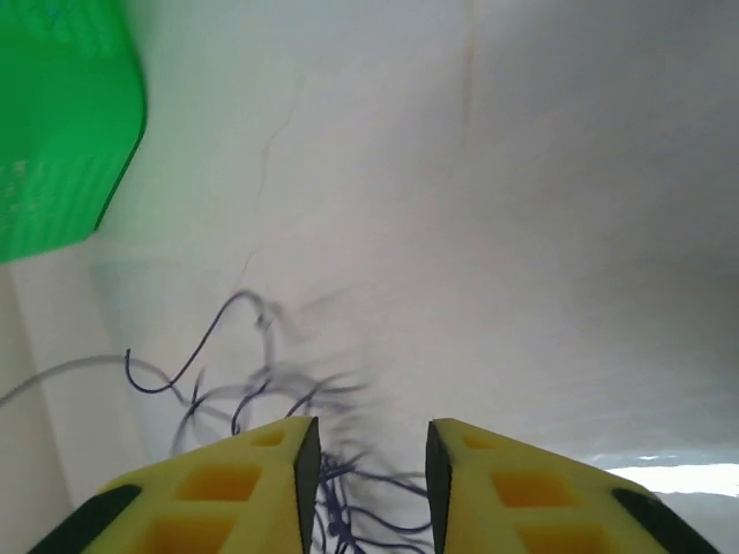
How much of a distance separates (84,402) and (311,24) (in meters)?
0.514

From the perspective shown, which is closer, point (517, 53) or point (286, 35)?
point (517, 53)

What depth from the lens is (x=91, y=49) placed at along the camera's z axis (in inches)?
9.93

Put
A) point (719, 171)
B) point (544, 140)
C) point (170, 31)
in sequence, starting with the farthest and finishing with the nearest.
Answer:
point (170, 31)
point (544, 140)
point (719, 171)

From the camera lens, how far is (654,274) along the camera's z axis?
10.8cm

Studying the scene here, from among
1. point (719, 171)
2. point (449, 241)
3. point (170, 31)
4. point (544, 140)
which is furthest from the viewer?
point (170, 31)

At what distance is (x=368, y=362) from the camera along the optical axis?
18.1cm

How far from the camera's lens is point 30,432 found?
69.2 cm

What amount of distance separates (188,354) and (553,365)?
241mm

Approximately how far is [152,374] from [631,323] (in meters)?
0.336

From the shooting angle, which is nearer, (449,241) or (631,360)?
(631,360)

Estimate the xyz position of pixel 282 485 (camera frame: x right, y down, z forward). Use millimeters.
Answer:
(-12, 30, 65)

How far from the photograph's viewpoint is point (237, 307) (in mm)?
245

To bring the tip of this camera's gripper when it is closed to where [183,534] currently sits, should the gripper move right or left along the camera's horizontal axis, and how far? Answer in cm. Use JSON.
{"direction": "left", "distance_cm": 2.6}

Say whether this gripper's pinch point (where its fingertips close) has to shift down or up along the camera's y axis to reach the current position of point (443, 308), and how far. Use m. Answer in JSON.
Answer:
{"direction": "up", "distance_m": 0.023}

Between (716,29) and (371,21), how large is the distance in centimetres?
10.0

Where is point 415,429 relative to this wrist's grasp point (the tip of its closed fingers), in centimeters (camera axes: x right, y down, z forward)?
(1.7, 2.4, 7.6)

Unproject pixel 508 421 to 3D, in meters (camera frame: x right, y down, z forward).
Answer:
(0.044, 0.046, 0.142)

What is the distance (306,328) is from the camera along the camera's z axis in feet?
0.675

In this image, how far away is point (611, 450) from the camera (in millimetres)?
122

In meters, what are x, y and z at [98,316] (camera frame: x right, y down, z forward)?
(-0.253, 0.037, 0.423)

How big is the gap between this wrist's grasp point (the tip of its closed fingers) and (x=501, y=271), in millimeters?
67

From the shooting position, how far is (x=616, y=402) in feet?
0.389

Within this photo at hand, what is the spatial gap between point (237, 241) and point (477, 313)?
14.0 centimetres

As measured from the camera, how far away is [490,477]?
0.070 m

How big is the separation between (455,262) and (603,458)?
6.9 centimetres
